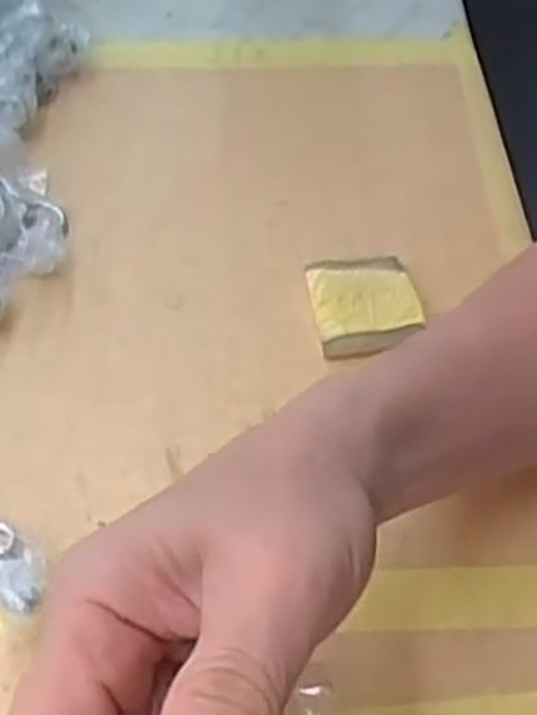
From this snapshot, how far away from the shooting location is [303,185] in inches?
19.80

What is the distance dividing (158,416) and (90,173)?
16.2cm

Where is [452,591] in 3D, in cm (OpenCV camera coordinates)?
(6.4, 8.2, 34.7)

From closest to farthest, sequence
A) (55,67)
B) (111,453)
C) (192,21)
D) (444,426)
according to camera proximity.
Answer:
(444,426) < (111,453) < (55,67) < (192,21)

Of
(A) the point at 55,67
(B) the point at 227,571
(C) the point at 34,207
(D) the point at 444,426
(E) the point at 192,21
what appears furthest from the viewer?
(E) the point at 192,21

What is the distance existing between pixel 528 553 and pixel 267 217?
0.20m

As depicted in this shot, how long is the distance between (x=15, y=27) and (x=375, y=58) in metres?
0.19

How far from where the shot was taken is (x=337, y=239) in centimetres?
46.9

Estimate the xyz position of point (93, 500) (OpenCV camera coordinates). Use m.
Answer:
(-0.064, 0.053, 0.374)

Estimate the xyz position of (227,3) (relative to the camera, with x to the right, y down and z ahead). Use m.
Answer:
(-0.024, -0.218, 0.649)

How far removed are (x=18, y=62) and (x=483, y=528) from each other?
0.34 metres

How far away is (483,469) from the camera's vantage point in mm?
330

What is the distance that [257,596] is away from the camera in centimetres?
21.3

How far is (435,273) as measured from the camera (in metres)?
0.47

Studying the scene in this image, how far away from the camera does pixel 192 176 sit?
0.51 m

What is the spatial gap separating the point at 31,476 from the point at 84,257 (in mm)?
122

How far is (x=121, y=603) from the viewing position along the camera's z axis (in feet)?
0.74

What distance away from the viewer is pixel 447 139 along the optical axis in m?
0.56

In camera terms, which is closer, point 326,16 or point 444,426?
point 444,426

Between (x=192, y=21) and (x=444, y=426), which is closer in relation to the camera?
(x=444, y=426)

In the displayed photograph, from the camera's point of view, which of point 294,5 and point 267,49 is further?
point 294,5

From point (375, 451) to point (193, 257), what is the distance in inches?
8.20

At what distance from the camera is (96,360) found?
41.6 centimetres
